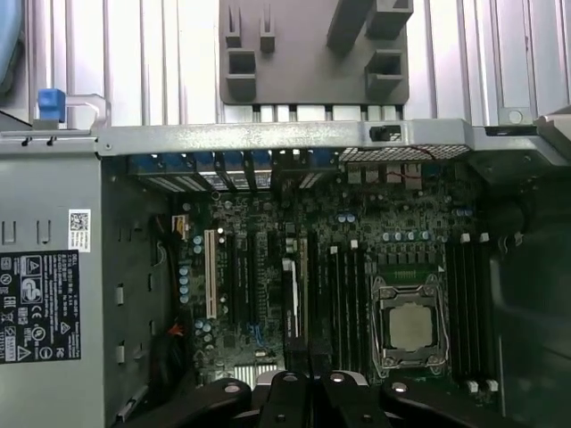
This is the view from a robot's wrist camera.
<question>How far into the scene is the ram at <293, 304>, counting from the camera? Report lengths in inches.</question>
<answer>Looks like 11.3 in.</answer>
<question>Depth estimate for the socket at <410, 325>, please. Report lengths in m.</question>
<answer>Close to 0.354 m.</answer>
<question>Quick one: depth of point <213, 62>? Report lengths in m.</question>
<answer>The depth is 0.386 m.</answer>
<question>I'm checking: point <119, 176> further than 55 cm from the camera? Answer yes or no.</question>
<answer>No</answer>
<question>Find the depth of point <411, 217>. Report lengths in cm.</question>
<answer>Depth: 36.8 cm.</answer>
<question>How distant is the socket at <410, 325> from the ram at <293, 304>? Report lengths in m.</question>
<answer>0.142 m or so.</answer>
